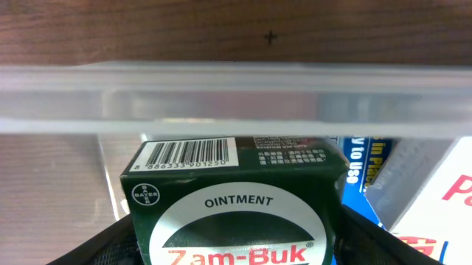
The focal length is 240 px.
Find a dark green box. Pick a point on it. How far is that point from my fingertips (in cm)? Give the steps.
Where the fingertips would meet: at (235, 217), depth ~ 9.5 cm
Dark green box: at (233, 197), depth ~ 6.8 cm
Forward = object depth - fingertip depth = 6.8 - 9.5 = -2.7 cm
Right of the fingertips ~ 0.0 cm
Down from the fingertips ~ -1.5 cm
Distance = sqrt(forward**2 + right**2 + down**2) = sqrt((-2.7)**2 + 0.0**2 + (-1.5)**2) = 3.1 cm
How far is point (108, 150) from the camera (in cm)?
13.7
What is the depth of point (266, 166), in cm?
6.9
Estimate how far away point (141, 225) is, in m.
0.070
